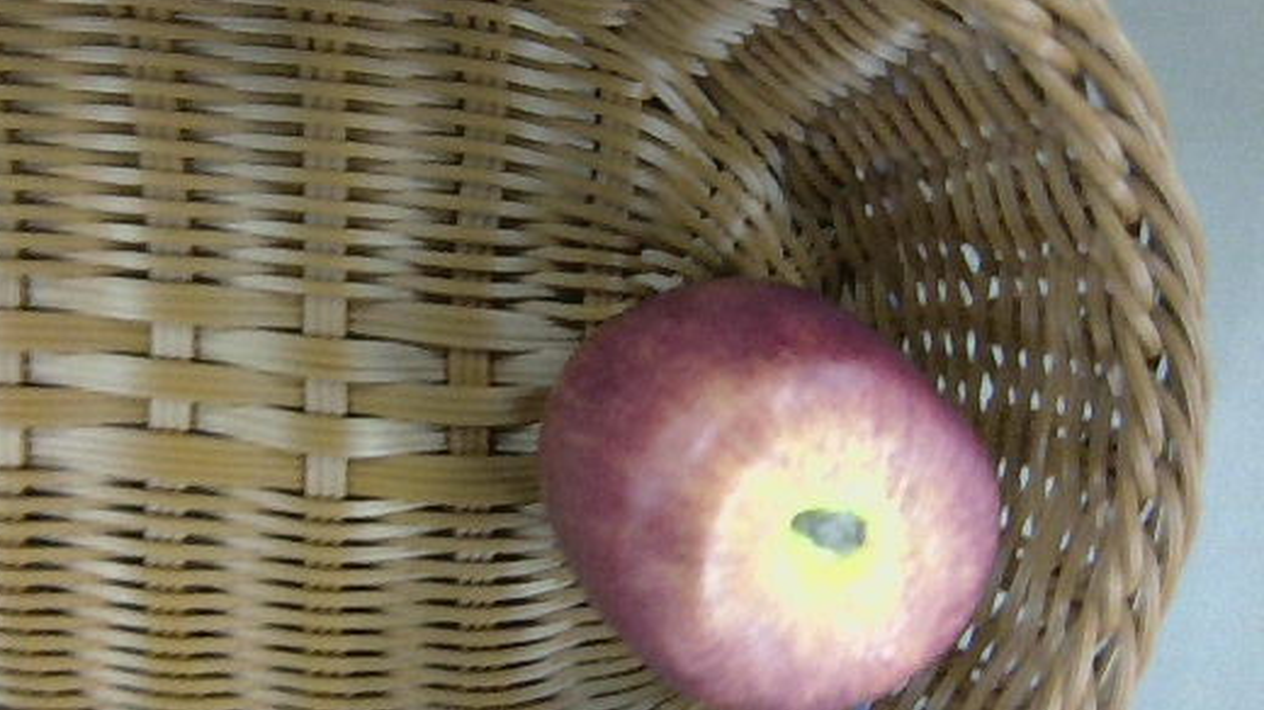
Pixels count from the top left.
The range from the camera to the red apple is 17.6 cm.
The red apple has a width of 8.0 cm.
